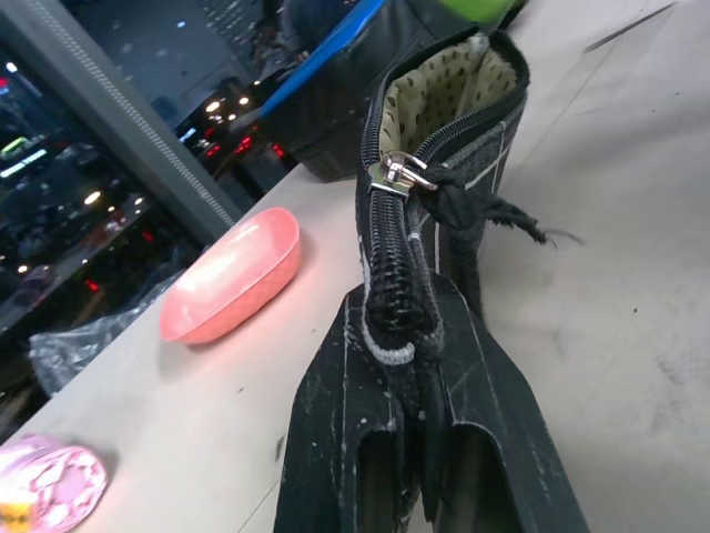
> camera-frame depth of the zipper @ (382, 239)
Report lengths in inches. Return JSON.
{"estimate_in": 3.1}
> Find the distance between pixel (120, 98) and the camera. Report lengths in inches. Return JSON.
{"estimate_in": 26.7}
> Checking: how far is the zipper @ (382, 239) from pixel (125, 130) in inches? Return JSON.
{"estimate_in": 29.9}
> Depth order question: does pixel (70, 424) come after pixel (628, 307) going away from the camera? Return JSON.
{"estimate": true}
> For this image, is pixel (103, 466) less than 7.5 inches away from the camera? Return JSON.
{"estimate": false}
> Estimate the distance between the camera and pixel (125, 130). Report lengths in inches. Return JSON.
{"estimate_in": 27.8}
